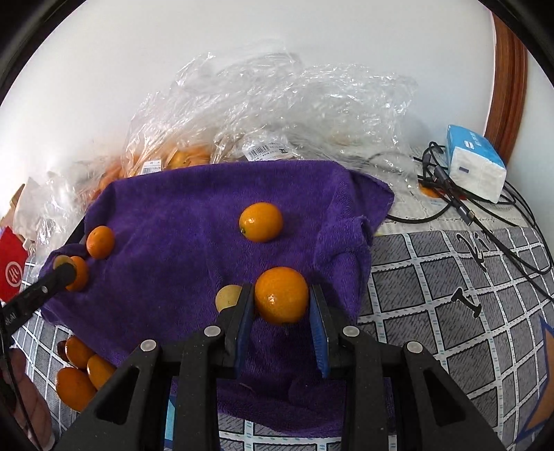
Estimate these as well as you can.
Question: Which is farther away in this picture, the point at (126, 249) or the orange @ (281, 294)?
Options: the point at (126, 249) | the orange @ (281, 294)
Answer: the point at (126, 249)

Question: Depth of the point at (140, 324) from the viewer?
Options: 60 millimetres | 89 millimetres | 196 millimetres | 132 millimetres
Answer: 132 millimetres

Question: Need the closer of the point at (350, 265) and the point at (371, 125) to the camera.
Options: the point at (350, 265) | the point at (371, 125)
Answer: the point at (350, 265)

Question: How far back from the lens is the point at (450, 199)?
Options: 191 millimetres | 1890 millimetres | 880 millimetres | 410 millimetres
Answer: 191 millimetres

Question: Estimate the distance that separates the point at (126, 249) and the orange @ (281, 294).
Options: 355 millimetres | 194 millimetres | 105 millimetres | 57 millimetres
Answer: 194 millimetres

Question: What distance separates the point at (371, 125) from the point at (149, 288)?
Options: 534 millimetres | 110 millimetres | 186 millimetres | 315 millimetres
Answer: 315 millimetres

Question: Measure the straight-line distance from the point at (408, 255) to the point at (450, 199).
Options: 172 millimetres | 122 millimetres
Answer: 122 millimetres

